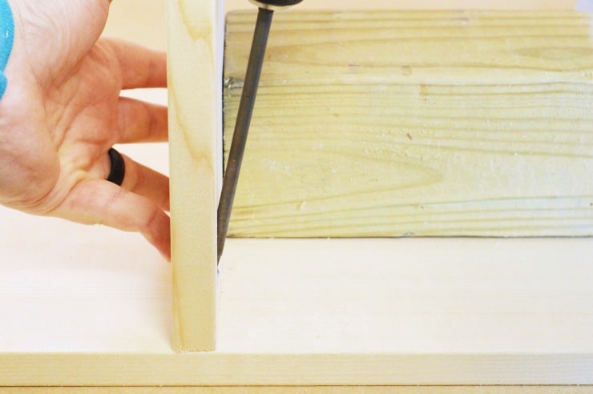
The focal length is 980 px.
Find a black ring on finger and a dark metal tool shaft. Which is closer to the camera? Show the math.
Black ring on finger: at (116, 167), depth ≈ 48.0 cm
Dark metal tool shaft: at (242, 126), depth ≈ 38.6 cm
Comparison: 38.6 < 48.0
Answer: dark metal tool shaft
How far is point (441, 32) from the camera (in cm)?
46.2
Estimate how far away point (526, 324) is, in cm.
41.4
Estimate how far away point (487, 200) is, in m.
0.473
